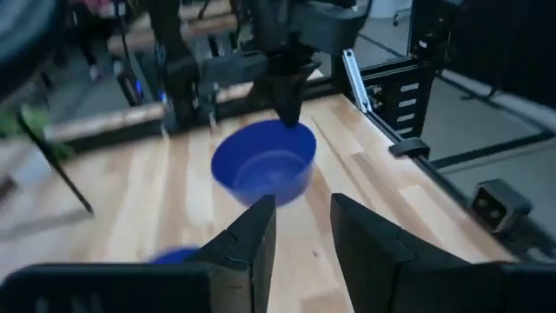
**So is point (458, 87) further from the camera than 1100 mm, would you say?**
yes

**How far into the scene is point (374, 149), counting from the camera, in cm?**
49.8 cm

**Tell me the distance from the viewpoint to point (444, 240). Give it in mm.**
334 mm

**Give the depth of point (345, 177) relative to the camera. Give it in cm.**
44.9 cm

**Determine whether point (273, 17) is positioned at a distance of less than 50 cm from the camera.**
yes

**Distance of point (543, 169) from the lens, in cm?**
159.5 cm

